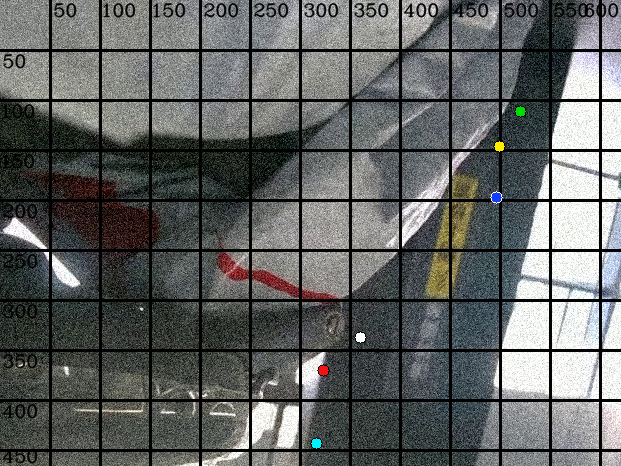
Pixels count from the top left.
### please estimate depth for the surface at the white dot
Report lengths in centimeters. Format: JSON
{"estimate_cm": 31.3}

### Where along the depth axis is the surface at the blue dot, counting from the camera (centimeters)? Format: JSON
{"estimate_cm": 33.1}

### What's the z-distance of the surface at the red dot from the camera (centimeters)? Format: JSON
{"estimate_cm": 30.7}

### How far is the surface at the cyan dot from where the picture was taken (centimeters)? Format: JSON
{"estimate_cm": 30.8}

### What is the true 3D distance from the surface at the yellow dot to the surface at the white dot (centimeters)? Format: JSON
{"estimate_cm": 18.4}

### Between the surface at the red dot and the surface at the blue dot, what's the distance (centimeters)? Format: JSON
{"estimate_cm": 19.0}

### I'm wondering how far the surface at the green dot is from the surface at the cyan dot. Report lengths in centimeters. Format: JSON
{"estimate_cm": 30.0}

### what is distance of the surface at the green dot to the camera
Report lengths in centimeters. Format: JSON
{"estimate_cm": 33.0}

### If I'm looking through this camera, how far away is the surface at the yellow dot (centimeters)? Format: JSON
{"estimate_cm": 32.9}

